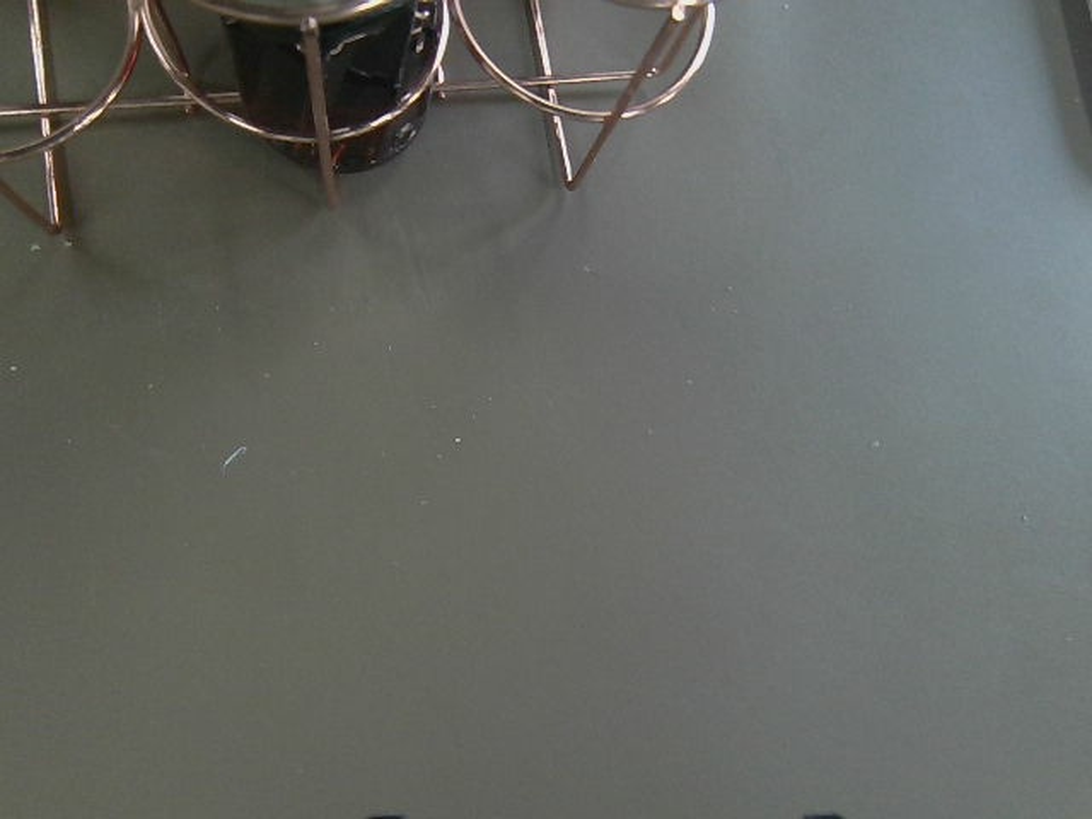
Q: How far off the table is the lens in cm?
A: 28.7
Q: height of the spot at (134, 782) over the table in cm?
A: 0.0
